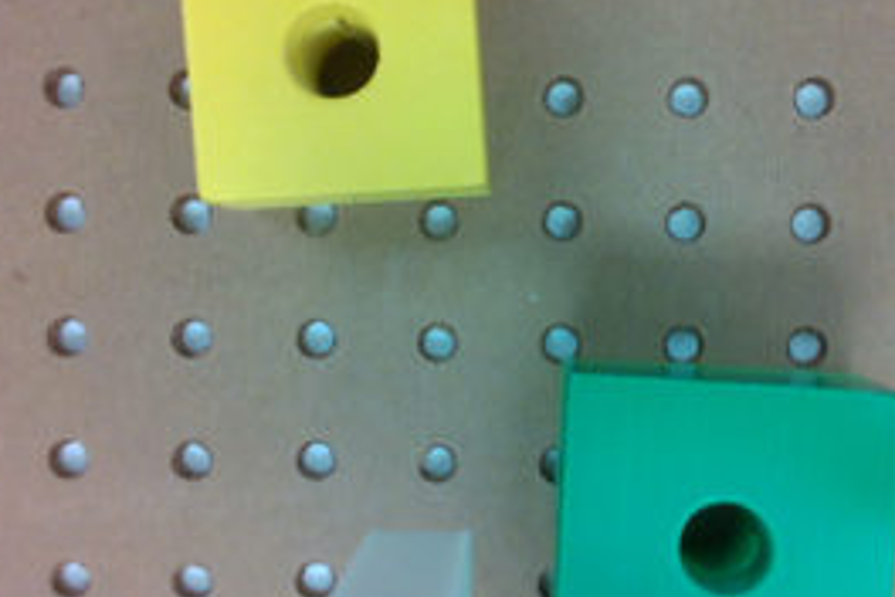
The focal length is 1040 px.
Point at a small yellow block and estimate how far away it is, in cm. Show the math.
Position in the image: (333, 15)
Edges: (188, 64), (476, 45)
Size in the image = √((476 - 188)² + (64 - 45)²) = 289 px
Physical size ≈ 5.0 cm
Depth = focal length · physical size / size in the image = 1040 · 5.0 / 289 = 18.0 cm
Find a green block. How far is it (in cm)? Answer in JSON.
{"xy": [727, 534], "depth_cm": 20.6}
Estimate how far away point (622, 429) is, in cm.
18.4
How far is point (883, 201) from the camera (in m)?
0.212
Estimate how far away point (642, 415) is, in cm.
18.3
